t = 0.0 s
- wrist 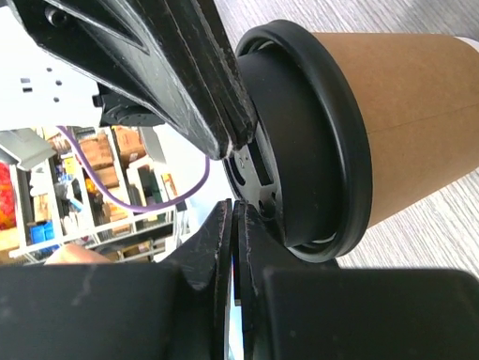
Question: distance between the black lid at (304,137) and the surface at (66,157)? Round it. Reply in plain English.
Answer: As the crow flies, the black lid at (304,137) to the surface at (66,157) is 3.5 m.

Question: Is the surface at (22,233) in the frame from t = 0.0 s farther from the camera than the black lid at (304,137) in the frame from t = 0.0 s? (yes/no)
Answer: yes

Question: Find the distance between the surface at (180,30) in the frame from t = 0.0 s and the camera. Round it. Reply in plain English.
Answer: The surface at (180,30) in the frame from t = 0.0 s sits 0.1 m from the camera.

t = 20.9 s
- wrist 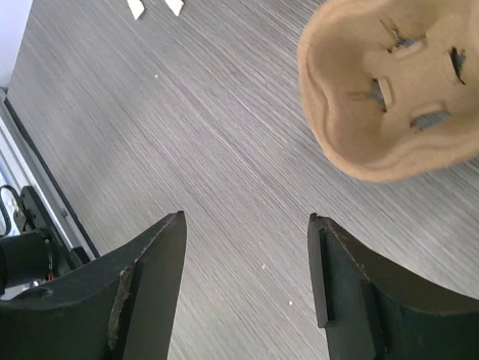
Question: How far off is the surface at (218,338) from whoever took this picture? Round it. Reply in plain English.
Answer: Along the camera's viewing axis, the surface at (218,338) is 0.4 m out.

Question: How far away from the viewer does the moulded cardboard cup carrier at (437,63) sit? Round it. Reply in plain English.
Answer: The photo places the moulded cardboard cup carrier at (437,63) at a depth of 0.2 m.

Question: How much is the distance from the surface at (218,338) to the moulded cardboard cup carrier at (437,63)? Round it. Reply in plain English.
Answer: The 3D distance between the surface at (218,338) and the moulded cardboard cup carrier at (437,63) comes to 0.3 m.

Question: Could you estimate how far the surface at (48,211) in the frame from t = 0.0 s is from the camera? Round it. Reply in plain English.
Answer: The camera sees the surface at (48,211) in the frame from t = 0.0 s at a depth of 3.1 m.

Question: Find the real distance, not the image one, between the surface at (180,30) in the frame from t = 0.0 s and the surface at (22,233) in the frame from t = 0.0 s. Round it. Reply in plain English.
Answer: As the crow flies, the surface at (180,30) in the frame from t = 0.0 s to the surface at (22,233) in the frame from t = 0.0 s is 3.3 m.

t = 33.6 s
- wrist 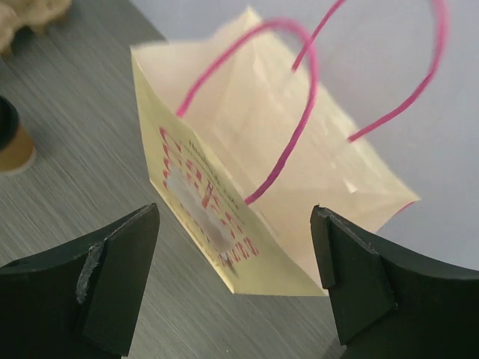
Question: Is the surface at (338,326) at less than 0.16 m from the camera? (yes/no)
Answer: yes

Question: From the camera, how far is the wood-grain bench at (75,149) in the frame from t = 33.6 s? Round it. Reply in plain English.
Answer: The distance from the camera to the wood-grain bench at (75,149) in the frame from t = 33.6 s comes out to 0.4 m.

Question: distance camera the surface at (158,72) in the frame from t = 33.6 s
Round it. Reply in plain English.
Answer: By my estimate, the surface at (158,72) in the frame from t = 33.6 s is 0.2 m from the camera.

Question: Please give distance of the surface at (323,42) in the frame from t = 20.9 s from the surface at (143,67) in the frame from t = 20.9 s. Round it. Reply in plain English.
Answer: The segment joining the surface at (323,42) in the frame from t = 20.9 s and the surface at (143,67) in the frame from t = 20.9 s has a length of 0.2 m.

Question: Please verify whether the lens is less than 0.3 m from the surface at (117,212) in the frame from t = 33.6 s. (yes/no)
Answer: no

